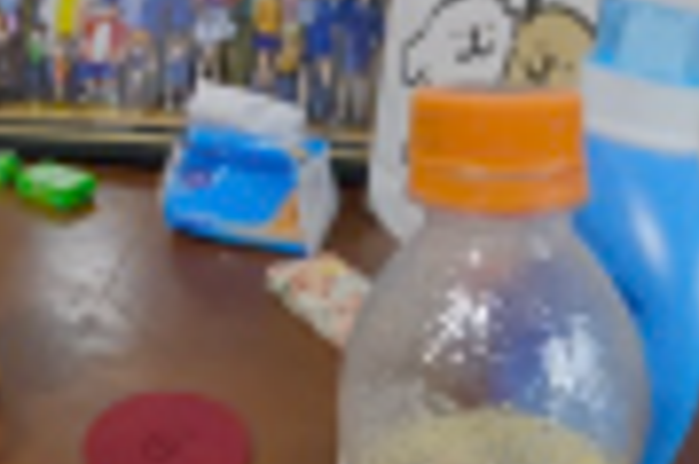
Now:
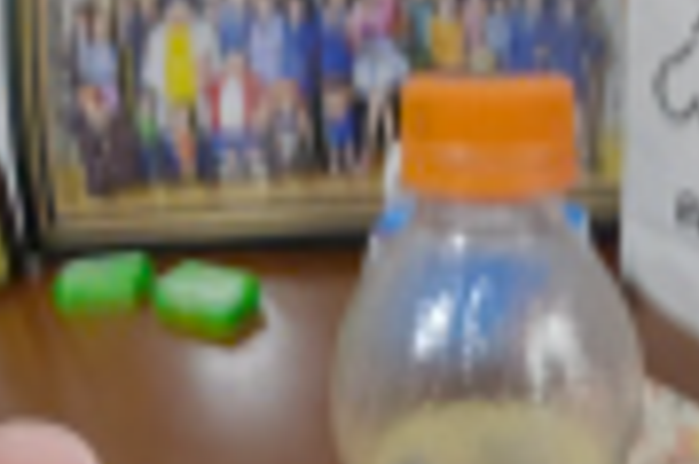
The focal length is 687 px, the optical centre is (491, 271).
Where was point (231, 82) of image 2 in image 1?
[103, 25]
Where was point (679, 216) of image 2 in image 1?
[402, 159]
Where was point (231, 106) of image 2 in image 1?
[100, 44]
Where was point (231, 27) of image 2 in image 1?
out of view
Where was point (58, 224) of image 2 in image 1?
out of view
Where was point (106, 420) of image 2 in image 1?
out of view
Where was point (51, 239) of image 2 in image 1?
out of view
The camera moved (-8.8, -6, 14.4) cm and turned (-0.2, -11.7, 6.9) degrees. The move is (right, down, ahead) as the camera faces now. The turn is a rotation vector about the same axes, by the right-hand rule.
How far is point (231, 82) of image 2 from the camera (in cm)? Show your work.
In image 1: (103, 25)
Lens distortion: too large to triangulate
Depth by eye: about 54.1 cm
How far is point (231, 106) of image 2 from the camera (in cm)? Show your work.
In image 1: (100, 44)
Lens distortion: too large to triangulate
Depth by eye: about 54.6 cm
